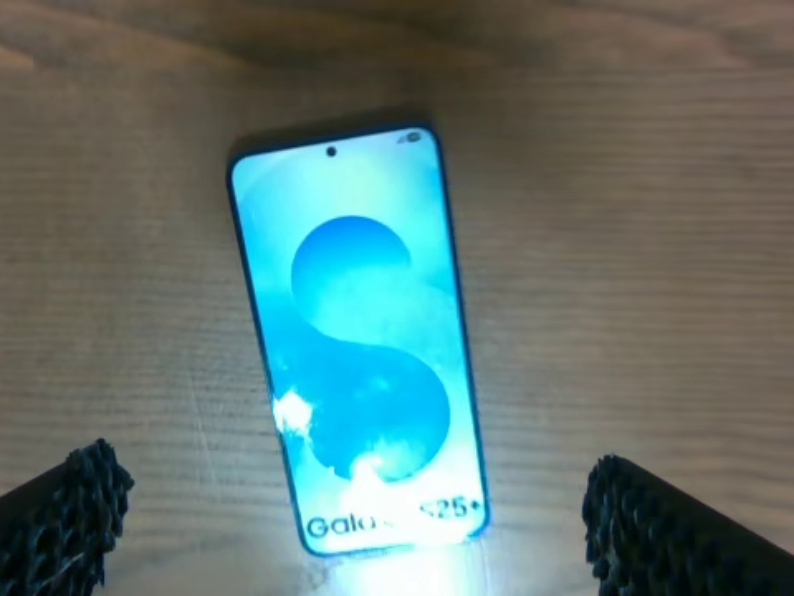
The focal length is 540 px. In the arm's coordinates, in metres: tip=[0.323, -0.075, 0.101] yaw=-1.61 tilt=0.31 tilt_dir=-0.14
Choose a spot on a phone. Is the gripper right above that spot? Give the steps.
Phone: at (338, 196)
Going straight down, the gripper lands at: (342, 354)
Error right in the image ≈ -0.002 m
Error up in the image ≈ 0.055 m
Image right, in the arm's axes = (cos(yaw), sin(yaw)) = (cos(-1.61), sin(-1.61)) = (-0.039, -0.999)
Image up, in the arm's axes = (-sin(yaw), cos(yaw)) = (0.999, -0.039)
Move = error right × image right + error up × image up = -0.002 × (-0.039, -0.999) + 0.055 × (0.999, -0.039) = (0.055, 0.000) m
Target = tip + move = (0.323, -0.075) + (0.055, 0.000) = (0.378, -0.075) m
Length of the move = √(0.055² + 0.000²) = 0.055 m
Lined up (within 0.02 m)? 0.055 ≥ 0.02, so no
